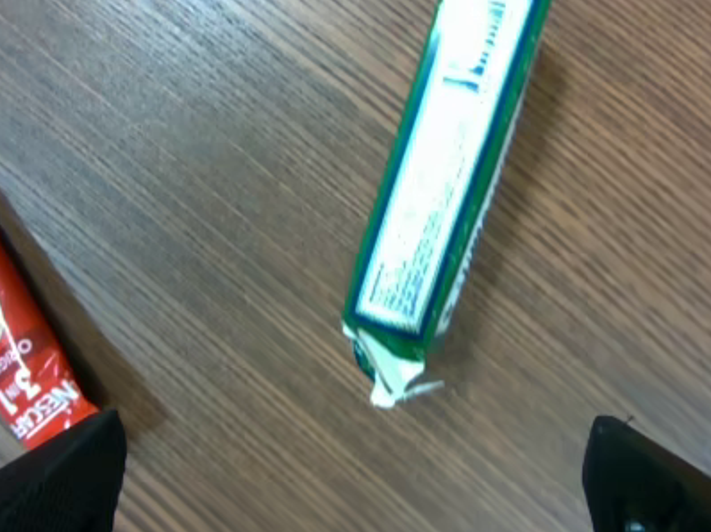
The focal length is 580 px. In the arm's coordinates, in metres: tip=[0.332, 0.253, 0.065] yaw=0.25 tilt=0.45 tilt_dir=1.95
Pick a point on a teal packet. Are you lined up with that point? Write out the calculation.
Teal packet: at (472, 77)
Going straight down, the gripper lands at: (364, 376)
Error right in the image ≈ 0.024 m
Error up in the image ≈ 0.071 m
Image right, in the arm's axes = (cos(yaw), sin(yaw)) = (cos(0.25), sin(0.25)) = (0.969, 0.247)
Image up, in the arm's axes = (-sin(yaw), cos(yaw)) = (-0.247, 0.969)
Move = error right × image right + error up × image up = 0.024 × (0.969, 0.247) + 0.071 × (-0.247, 0.969) = (0.006, 0.075) m
Target = tip + move = (0.332, 0.253) + (0.006, 0.075) = (0.338, 0.328) m
Distance to move = √(0.006² + 0.075²) = 0.075 m
Lined up (within 0.02 m)? 0.075 ≥ 0.02, so no
